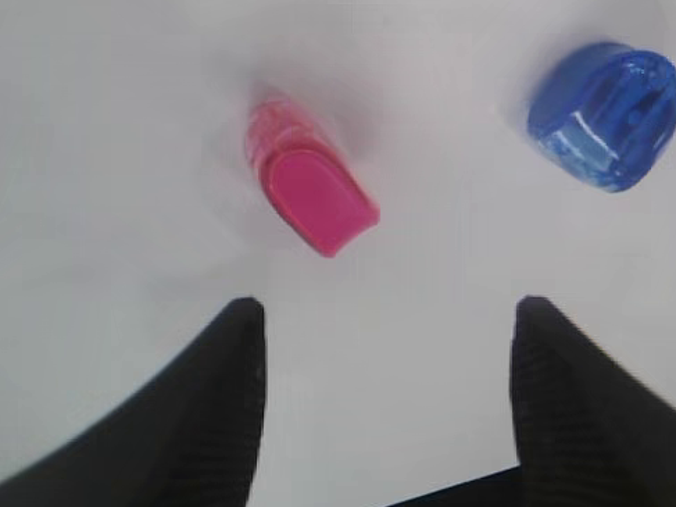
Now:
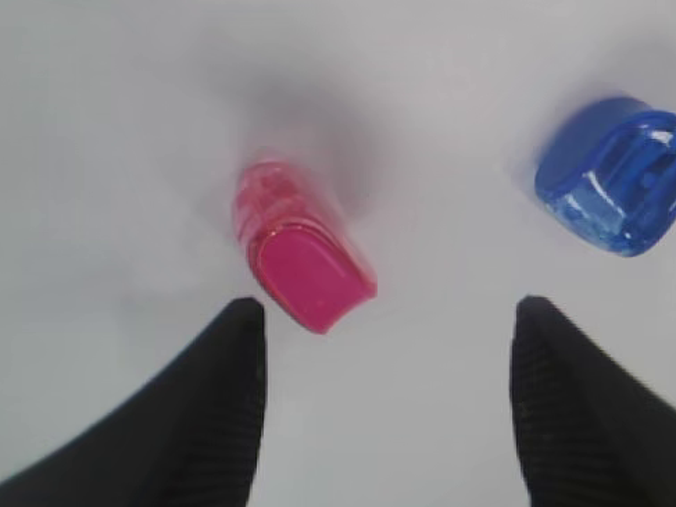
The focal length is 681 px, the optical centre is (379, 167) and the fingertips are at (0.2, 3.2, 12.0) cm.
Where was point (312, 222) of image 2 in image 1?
[319, 146]
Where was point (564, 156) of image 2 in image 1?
[553, 96]
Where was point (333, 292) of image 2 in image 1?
[341, 214]
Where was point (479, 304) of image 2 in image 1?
[477, 242]
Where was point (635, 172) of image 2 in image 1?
[621, 111]
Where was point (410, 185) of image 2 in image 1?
[409, 125]
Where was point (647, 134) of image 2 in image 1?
[632, 73]
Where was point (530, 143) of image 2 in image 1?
[521, 86]
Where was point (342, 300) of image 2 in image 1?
[349, 223]
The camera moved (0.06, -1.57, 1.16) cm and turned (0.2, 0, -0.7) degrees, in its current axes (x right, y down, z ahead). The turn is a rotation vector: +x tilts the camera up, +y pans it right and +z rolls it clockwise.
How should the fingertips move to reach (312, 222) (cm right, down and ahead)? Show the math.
Match in image 1: (319, 146)
Lens distortion: small
Without the rotation = (319, 146) rotated by (-0.2, 0, 0.7) degrees = (319, 148)
Parallax in y = 148 − 222 = -74 px
Pixels from centre = 148 − 167 = -19 px
Depth = (focal length × move down − pixels from centre × move ahead) / parallax = (681 × (-1.57) − (-19) × 1.16) / (-74) = (-1069.17 − (-22.04)) / (-74) = -1047.13 / (-74) = 14.2 cm
Right of the camera = (x − centre x) × depth / focal length = (312 − 379) × 14.2 / 681 = -1.4 cm
Down from the camera = (y − centre y) × depth / focal length = (222 − 167) × 14.2 / 681 = 1.1 cm
From the fingertips = (right, down, depth) − fingertips = (-1.4, 1.1, 14.2) − (0.2, 3.2, 12.0) = (-1.6, -2.1, 2.2) cm
Between the fingers? no
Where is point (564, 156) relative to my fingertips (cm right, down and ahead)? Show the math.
Match in image 1: (553, 96)
Lens distortion: small
Without the rotation = (553, 96) rotated by (-0.2, 0, 0.7) degrees = (554, 101)
Parallax in y = 101 − 156 = -55 px
Pixels from centre = 101 − 167 = -66 px
Depth = (focal length × move down − pixels from centre × move ahead) / parallax = (681 × (-1.57) − (-66) × 1.16) / (-55) = (-1069.17 − (-76.56)) / (-55) = -992.61 / (-55) = 18.0 cm
Right of the camera = (x − centre x) × depth / focal length = (564 − 379) × 18.0 / 681 = 4.9 cm
Down from the camera = (y − centre y) × depth / focal length = (156 − 167) × 18.0 / 681 = -0.3 cm
From the fingertips = (right, down, depth) − fingertips = (4.9, -0.3, 18.0) − (0.2, 3.2, 12.0) = (4.7, -3.5, 6.0) cm
Between the fingers? no
